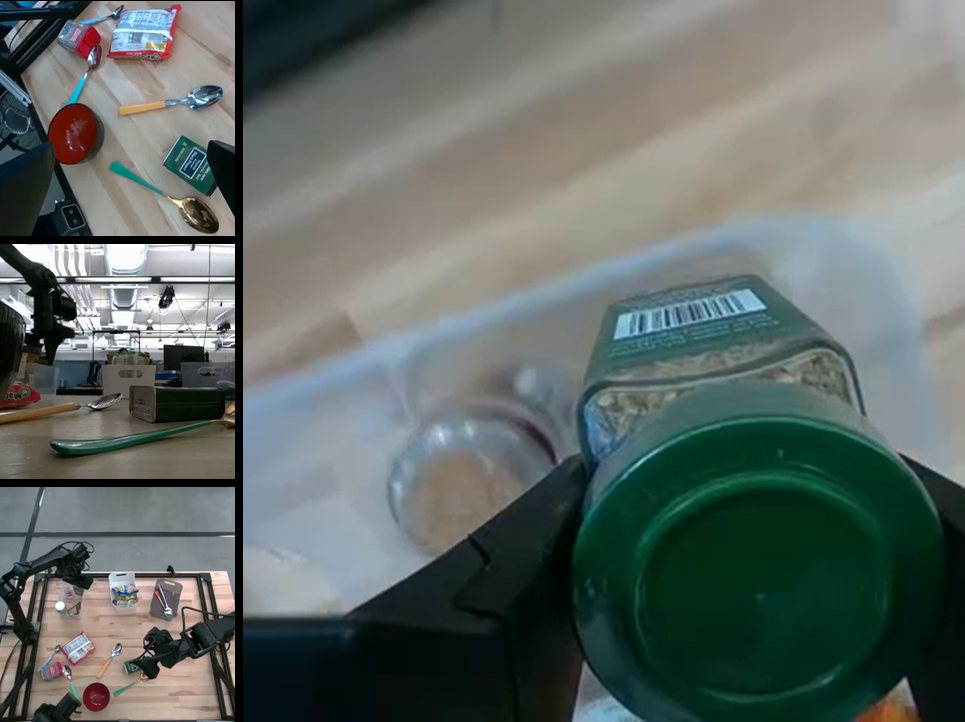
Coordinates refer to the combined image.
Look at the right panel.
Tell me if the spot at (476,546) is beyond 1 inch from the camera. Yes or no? yes
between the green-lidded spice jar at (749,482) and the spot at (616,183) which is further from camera the spot at (616,183)
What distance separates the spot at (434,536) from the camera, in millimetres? 150 millimetres
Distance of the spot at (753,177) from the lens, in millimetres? 180 millimetres
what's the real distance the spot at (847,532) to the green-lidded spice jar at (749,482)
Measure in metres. 0.013 metres
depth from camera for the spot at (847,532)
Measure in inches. 2.7 inches
